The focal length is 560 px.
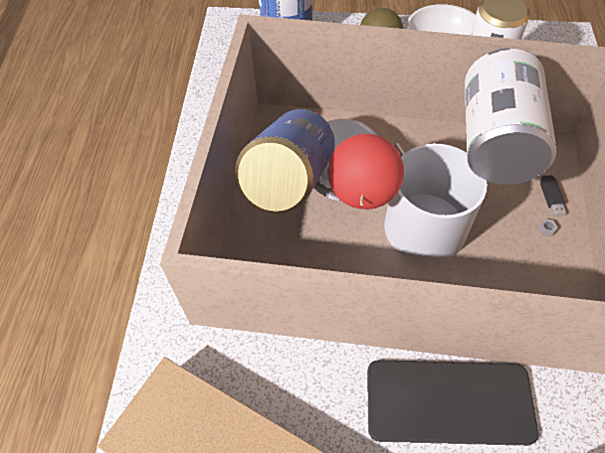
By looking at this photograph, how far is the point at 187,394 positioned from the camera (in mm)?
457

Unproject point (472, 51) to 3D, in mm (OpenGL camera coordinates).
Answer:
(176, 181, -567)

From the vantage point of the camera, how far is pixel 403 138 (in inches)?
25.36

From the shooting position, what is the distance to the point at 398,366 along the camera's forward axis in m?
0.50

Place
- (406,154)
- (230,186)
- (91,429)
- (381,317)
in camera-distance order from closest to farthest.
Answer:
(381,317), (406,154), (230,186), (91,429)

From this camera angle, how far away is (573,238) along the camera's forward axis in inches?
22.32

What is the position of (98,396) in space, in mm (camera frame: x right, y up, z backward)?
(-437, -365, -1214)

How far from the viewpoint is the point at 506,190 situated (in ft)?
1.97

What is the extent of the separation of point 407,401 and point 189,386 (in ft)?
0.61

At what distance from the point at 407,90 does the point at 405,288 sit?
29.5cm

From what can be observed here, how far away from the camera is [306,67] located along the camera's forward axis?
0.62m

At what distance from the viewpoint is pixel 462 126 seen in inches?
25.67

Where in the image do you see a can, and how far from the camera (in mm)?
[285,161], 446 mm

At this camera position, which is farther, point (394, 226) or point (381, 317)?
point (394, 226)

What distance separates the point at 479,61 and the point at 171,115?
4.156 ft

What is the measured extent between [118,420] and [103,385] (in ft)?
2.79

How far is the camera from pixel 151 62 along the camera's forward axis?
5.807 feet

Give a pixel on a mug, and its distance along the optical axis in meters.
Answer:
[436,193], 0.590 meters

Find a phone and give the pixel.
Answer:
[450, 402]

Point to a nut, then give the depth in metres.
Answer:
(549, 225), 0.572 metres

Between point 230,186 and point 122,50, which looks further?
point 122,50
